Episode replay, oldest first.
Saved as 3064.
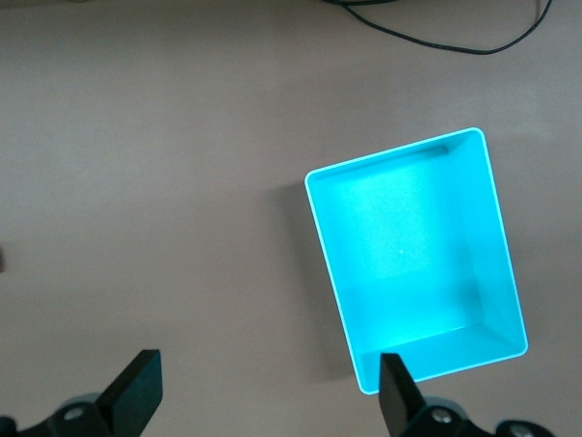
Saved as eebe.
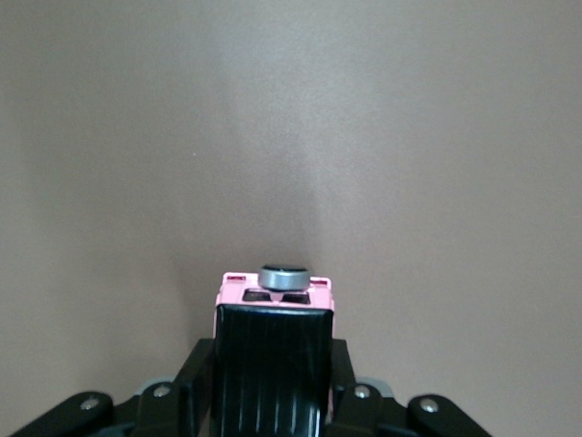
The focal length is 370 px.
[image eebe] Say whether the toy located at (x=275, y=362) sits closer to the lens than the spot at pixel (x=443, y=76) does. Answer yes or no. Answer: Yes.
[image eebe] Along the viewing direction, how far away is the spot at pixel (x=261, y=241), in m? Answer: 0.189 metres.
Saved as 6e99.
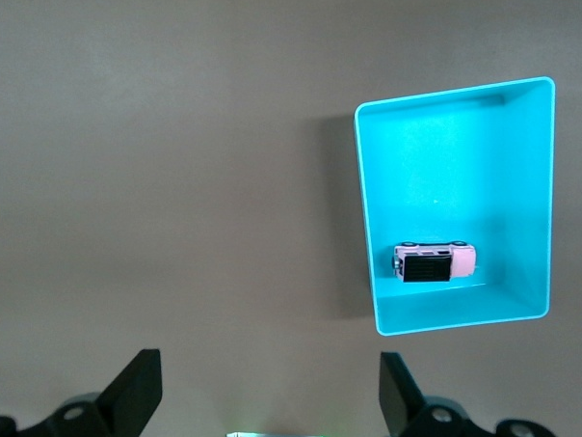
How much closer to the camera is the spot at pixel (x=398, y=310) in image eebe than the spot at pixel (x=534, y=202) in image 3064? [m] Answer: 0.390 metres.
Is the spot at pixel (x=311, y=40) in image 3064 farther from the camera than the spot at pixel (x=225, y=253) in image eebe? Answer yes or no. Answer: Yes.
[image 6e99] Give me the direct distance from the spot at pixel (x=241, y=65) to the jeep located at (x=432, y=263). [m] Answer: 0.399 metres.
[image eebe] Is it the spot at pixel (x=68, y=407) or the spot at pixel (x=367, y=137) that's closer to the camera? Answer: The spot at pixel (x=68, y=407).
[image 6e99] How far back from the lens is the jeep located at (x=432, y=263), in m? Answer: 0.544 metres.
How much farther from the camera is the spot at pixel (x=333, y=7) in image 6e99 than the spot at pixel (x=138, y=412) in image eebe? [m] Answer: 0.413 metres.
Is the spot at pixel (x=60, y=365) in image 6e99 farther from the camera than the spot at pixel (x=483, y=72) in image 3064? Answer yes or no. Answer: Yes.
